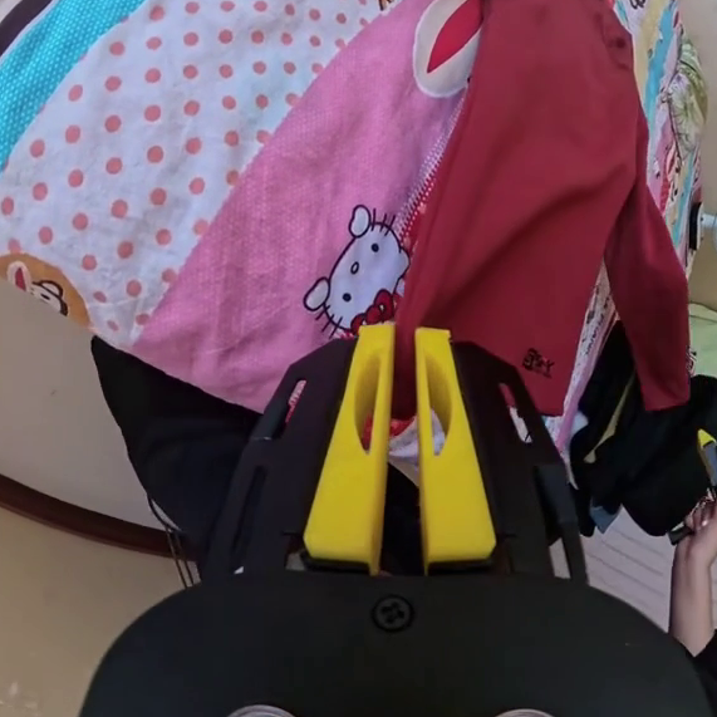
Q1. How far off is point (254, 327) from whoever took this picture? Roughly is fine.
A1. 21 cm

Q2. Depth reading at point (398, 268)? Roughly is fine.
A2. 25 cm

Q3. Tell me the distance between the camera and point (177, 101). Roughly is fine.
A3. 14 cm

Q4. If I'm looking through this camera, how far away is point (398, 134)? Roughly is fine.
A4. 22 cm

Q5. depth of point (113, 512)
Roughly is fine.
A5. 78 cm

